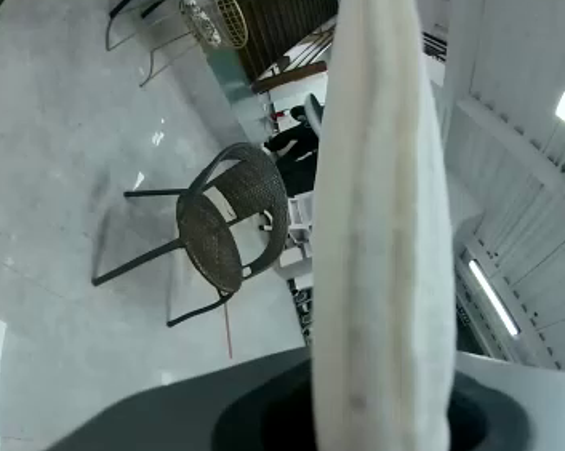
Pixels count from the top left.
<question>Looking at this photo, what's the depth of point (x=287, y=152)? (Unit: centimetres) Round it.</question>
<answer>260cm</answer>
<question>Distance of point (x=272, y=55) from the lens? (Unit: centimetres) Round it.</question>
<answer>343cm</answer>
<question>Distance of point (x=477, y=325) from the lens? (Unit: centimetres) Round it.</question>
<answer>292cm</answer>
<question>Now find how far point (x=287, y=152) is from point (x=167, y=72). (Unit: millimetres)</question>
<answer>1395mm</answer>
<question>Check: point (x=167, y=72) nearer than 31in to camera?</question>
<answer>No</answer>
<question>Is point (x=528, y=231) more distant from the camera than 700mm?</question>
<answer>Yes</answer>
